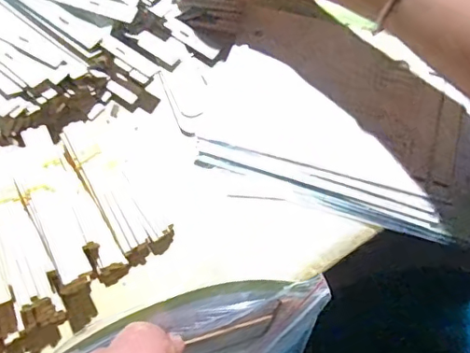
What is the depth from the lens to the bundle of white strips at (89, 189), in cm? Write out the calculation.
Edges: (57, 142), (172, 240)
Physical size across the line of sight ≈ 11.1 cm
Size in the image = √((172 − 57)² + (240 − 142)²) = 151 px
Focal length ≈ 530 px
Depth = focal length × physical size / size in the image = 530 × 11.1 / 151 = 39.0 cm
